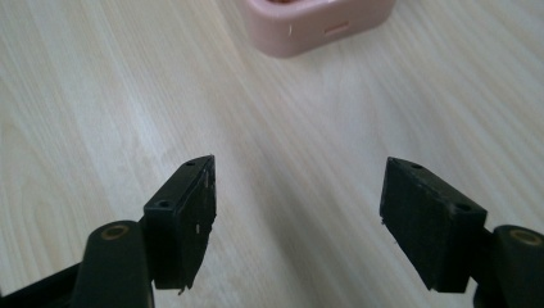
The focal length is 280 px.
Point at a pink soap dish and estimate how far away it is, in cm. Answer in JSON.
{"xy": [291, 25], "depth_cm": 13.0}
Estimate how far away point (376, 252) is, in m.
0.139
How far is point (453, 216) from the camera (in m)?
0.062
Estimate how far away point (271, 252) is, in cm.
14.2
